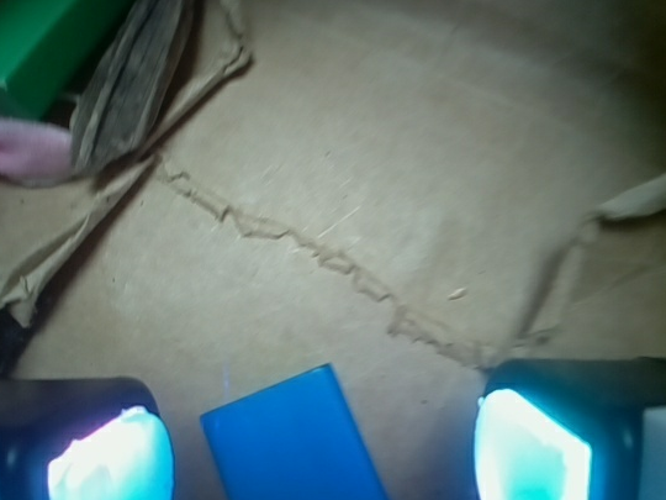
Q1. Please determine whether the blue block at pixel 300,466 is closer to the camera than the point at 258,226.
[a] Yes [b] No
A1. a

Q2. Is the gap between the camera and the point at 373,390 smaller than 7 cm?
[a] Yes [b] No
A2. b

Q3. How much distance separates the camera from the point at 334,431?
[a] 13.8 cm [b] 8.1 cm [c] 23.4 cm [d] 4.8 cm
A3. b

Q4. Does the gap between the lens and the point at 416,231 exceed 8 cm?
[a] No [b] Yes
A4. b

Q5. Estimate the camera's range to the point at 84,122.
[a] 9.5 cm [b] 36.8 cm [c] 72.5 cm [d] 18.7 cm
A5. a

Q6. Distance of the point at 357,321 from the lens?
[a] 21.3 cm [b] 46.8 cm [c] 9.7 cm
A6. c

